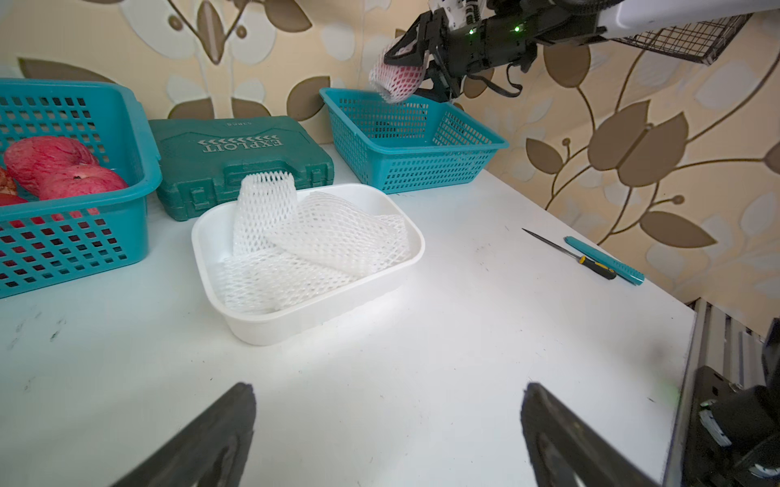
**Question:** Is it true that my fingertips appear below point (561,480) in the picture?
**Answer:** No.

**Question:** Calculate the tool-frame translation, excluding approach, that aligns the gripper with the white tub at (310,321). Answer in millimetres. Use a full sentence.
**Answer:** The sideways and vertical offset from the gripper's axis to the white tub at (310,321) is 82 mm left and 110 mm down.

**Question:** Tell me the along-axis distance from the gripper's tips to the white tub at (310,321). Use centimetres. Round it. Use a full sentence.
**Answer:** The along-axis distance from the fingertips to the white tub at (310,321) works out to 16 cm.

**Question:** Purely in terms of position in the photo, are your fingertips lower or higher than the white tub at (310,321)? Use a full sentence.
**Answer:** The fingertips are lower in the photo.

